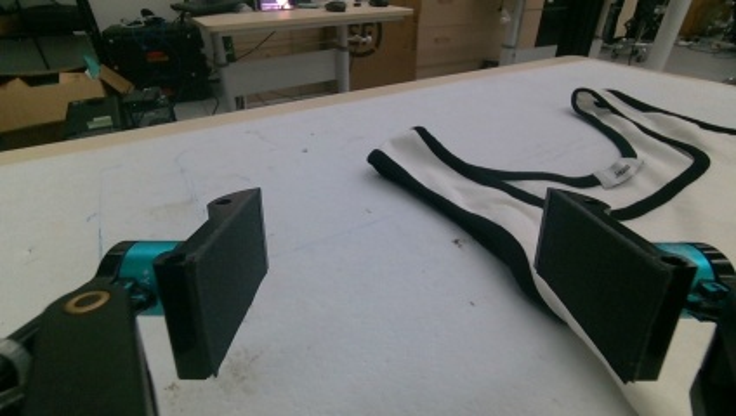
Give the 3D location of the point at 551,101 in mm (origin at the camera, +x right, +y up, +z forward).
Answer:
(203, 119, 416)

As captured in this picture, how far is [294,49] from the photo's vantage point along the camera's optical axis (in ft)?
6.562

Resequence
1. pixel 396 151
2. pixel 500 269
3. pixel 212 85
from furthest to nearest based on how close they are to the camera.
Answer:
pixel 212 85
pixel 396 151
pixel 500 269

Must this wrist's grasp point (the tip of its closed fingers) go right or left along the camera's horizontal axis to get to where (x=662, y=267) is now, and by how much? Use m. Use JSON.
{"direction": "right", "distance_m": 0.041}

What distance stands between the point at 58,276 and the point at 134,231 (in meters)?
0.042

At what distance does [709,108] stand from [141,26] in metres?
2.265

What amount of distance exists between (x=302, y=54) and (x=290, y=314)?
1759mm

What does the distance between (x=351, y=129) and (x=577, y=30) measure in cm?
123.8

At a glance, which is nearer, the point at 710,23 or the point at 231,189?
the point at 231,189

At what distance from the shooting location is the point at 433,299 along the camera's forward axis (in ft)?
0.573

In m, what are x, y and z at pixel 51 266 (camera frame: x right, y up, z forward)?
(-0.164, -0.030, 0.193)

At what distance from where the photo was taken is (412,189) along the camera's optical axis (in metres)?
0.254

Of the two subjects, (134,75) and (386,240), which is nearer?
(386,240)

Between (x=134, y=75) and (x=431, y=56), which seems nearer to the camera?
(x=134, y=75)

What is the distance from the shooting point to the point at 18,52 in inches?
69.31

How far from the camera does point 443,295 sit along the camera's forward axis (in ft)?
0.578

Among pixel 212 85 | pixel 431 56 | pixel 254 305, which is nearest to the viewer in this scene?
pixel 254 305

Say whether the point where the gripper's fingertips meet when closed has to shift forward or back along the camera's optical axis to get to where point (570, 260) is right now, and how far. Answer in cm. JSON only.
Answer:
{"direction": "back", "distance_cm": 2.0}

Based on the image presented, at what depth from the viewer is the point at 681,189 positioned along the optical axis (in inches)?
9.87

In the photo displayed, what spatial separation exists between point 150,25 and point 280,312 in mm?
2310

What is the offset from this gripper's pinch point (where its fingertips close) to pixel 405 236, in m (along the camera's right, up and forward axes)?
(0.011, -0.014, 0.102)

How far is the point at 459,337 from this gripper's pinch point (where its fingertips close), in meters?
0.074

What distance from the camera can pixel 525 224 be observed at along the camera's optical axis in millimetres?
222

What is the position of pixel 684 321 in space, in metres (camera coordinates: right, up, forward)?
(0.138, -0.049, 0.163)

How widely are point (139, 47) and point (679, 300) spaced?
232.0 cm

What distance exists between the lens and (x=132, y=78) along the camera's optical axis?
1901 mm

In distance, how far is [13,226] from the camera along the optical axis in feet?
0.729
